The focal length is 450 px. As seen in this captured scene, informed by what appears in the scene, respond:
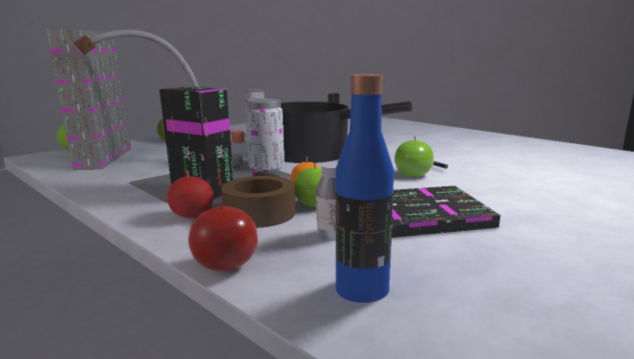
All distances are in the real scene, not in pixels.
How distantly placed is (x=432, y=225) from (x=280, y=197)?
225mm

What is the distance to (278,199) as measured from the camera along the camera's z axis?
0.672m

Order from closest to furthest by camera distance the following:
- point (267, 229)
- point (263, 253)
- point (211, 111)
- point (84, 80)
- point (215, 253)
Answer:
point (215, 253) → point (263, 253) → point (267, 229) → point (211, 111) → point (84, 80)

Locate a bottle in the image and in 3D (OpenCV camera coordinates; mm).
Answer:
(364, 199), at (46, 19, 437)

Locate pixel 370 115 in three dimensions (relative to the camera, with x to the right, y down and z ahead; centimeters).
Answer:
(5.2, -6.1, 42.9)

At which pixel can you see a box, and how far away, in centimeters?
(438, 212), 66.1 centimeters

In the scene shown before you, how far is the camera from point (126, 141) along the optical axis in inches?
45.47

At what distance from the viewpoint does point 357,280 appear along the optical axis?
1.520ft

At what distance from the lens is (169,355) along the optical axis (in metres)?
1.818

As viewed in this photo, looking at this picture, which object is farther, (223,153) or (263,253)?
(223,153)

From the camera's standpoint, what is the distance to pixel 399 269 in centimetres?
53.7

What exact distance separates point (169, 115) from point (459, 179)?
55.6 centimetres

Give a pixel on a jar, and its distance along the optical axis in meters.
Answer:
[264, 134], 0.938 meters

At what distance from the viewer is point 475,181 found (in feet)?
2.879

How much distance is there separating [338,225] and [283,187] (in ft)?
0.822

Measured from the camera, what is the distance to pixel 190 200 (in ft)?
2.236

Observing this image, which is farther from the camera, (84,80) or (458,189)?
(84,80)

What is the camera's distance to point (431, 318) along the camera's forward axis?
0.439 m

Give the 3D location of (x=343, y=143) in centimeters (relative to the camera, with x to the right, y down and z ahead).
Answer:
(6.3, -8.4, 106.7)

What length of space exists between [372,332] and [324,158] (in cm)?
64.6
